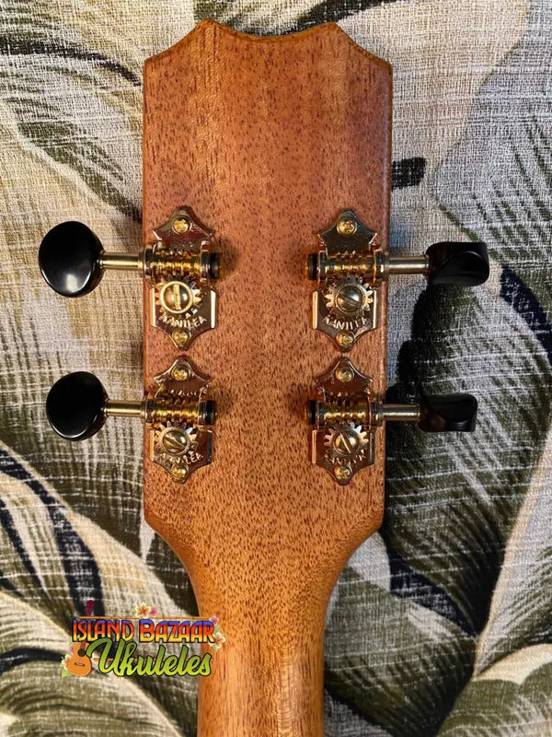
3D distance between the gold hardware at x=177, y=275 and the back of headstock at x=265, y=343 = 3 centimeters.
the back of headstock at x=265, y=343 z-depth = 21 centimeters.
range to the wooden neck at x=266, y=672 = 21 centimeters.
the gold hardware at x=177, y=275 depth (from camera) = 20 centimeters.
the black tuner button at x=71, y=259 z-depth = 19 centimeters.
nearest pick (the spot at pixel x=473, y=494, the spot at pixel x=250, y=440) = The spot at pixel x=250, y=440.
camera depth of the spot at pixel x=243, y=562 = 21 centimeters.
